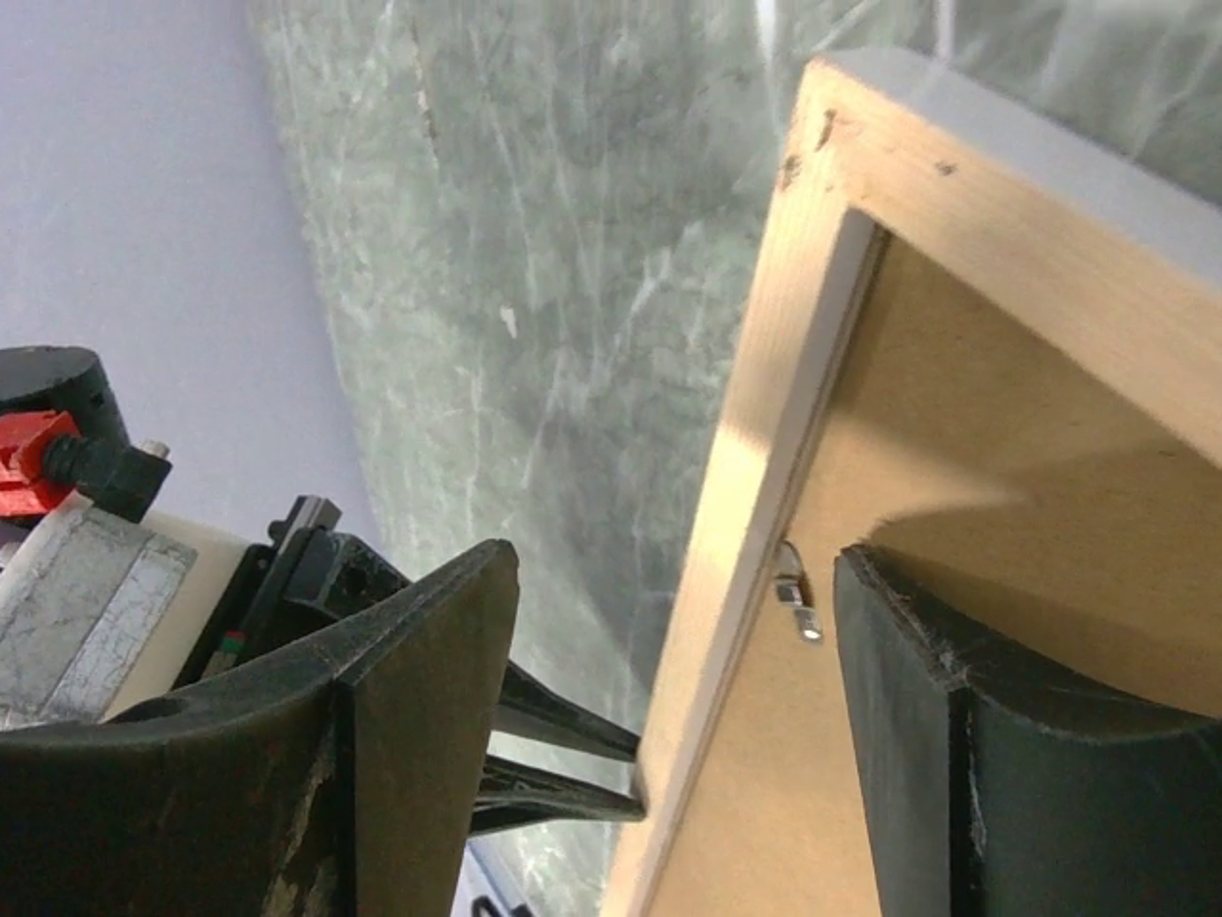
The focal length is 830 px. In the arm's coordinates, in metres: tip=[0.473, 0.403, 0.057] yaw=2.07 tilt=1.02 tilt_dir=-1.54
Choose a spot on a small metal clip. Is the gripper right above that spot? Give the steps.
Small metal clip: at (791, 593)
Spot straight below the gripper: (793, 514)
Offset right in the picture ≈ -0.003 m
Offset up in the picture ≈ -0.021 m
Picture right, in the arm's axes = (cos(yaw), sin(yaw)) = (cos(2.07), sin(2.07)) = (-0.479, 0.878)
Picture up, in the arm's axes = (-sin(yaw), cos(yaw)) = (-0.878, -0.479)
Move = offset right · picture right + offset up · picture up = -0.003 · (-0.479, 0.878) + (-0.021) · (-0.878, -0.479) = (0.020, 0.007) m
Goal = tip + move = (0.473, 0.403) + (0.020, 0.007) = (0.493, 0.410) m
Length of the move = √(0.020² + 0.007²) = 0.021 m
Lined up (within 0.02 m)? 0.021 ≥ 0.02, so no
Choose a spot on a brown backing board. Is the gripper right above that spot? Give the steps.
Brown backing board: at (993, 467)
Spot straight below the gripper: (793, 514)
Offset right in the picture ≈ 0.039 m
Offset up in the picture ≈ 0.026 m
Picture right, in the arm's axes = (cos(yaw), sin(yaw)) = (cos(2.07), sin(2.07)) = (-0.479, 0.878)
Picture up, in the arm's axes = (-sin(yaw), cos(yaw)) = (-0.878, -0.479)
Move = offset right · picture right + offset up · picture up = 0.039 · (-0.479, 0.878) + 0.026 · (-0.878, -0.479) = (-0.042, 0.022) m
Goal = tip + move = (0.473, 0.403) + (-0.042, 0.022) = (0.431, 0.425) m
Length of the move = √((-0.042)² + 0.022²) = 0.047 m
Lined up (within 0.02 m)? 0.047 ≥ 0.02, so no
